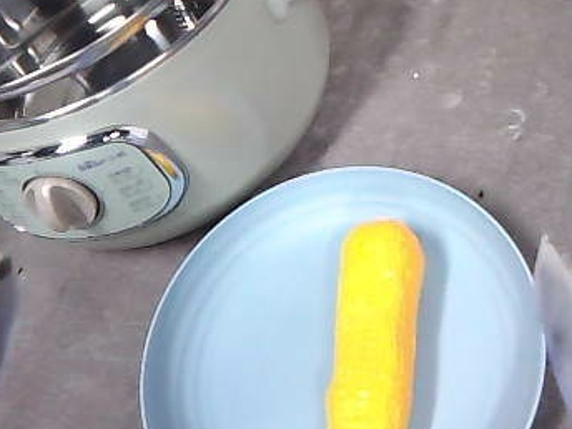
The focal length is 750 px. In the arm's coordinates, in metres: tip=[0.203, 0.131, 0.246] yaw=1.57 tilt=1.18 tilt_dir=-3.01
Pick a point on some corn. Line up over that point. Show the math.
Corn: pixel (378, 359)
Spot straight below the gripper: below the image
Gap right in the image ≈ -0.018 m
Gap up in the image ≈ 0.088 m
Image right, in the arm's axes = (cos(yaw), sin(yaw)) = (cos(1.57), sin(1.57)) = (0.001, 1.000)
Image up, in the arm's axes = (-sin(yaw), cos(yaw)) = (-1.000, 0.001)
Move = gap right * image right + gap up * image up = -0.018 * (0.001, 1.000) + 0.088 * (-1.000, 0.001) = (-0.088, -0.018) m
New position = tip + move = (0.203, 0.131) + (-0.088, -0.018) = (0.115, 0.113) m
Length of the move = sqrt((-0.088)^2 + (-0.018)^2) = 0.090 m
Lined up already (within 0.02 m)? 0.090 >= 0.02, so no
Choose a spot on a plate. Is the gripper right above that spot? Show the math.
Plate: pixel (221, 368)
Spot straight below the gripper: below the image
Gap right in the image ≈ -0.106 m
Gap up in the image ≈ 0.114 m
Image right, in the arm's axes = (cos(yaw), sin(yaw)) = (cos(1.57), sin(1.57)) = (0.001, 1.000)
Image up, in the arm's axes = (-sin(yaw), cos(yaw)) = (-1.000, 0.001)
Move = gap right * image right + gap up * image up = -0.106 * (0.001, 1.000) + 0.114 * (-1.000, 0.001) = (-0.114, -0.106) m
New position = tip + move = (0.203, 0.131) + (-0.114, -0.106) = (0.089, 0.025) m
Length of the move = sqrt((-0.114)^2 + (-0.106)^2) = 0.156 m
Lined up (within 0.02 m)? 0.156 >= 0.02, so no
